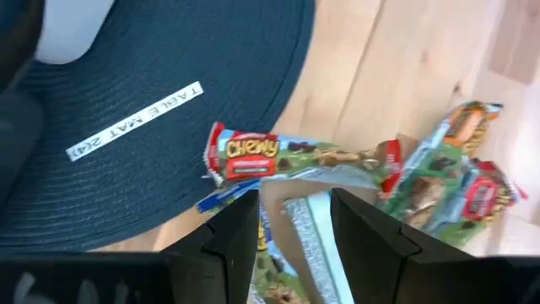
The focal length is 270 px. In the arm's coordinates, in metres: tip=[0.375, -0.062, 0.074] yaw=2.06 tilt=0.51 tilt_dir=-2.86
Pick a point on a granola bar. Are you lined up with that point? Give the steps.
Granola bar: at (294, 159)
Where the gripper would land: (273, 199)
Error right in the image ≈ 0.010 m
Error up in the image ≈ 0.024 m
Image right, in the arm's axes = (cos(yaw), sin(yaw)) = (cos(2.06), sin(2.06)) = (-0.470, 0.883)
Image up, in the arm's axes = (-sin(yaw), cos(yaw)) = (-0.883, -0.470)
Move = error right * image right + error up * image up = 0.010 * (-0.470, 0.883) + 0.024 * (-0.883, -0.470) = (-0.026, -0.002) m
Target = tip + move = (0.375, -0.062) + (-0.026, -0.002) = (0.349, -0.064) m
Distance to move = sqrt((-0.026)^2 + (-0.002)^2) = 0.026 m
Lined up (within 0.02 m)? 0.026 >= 0.02, so no
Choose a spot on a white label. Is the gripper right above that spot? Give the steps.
White label: at (135, 121)
Where the gripper would land: (273, 199)
Error right in the image ≈ -0.094 m
Error up in the image ≈ 0.051 m
Image right, in the arm's axes = (cos(yaw), sin(yaw)) = (cos(2.06), sin(2.06)) = (-0.470, 0.883)
Image up, in the arm's axes = (-sin(yaw), cos(yaw)) = (-0.883, -0.470)
Move = error right * image right + error up * image up = -0.094 * (-0.470, 0.883) + 0.051 * (-0.883, -0.470) = (-0.001, -0.107) m
Target = tip + move = (0.375, -0.062) + (-0.001, -0.107) = (0.374, -0.169) m
Distance to move = sqrt((-0.001)^2 + (-0.107)^2) = 0.107 m
Lined up (within 0.02 m)? 0.107 >= 0.02, so no
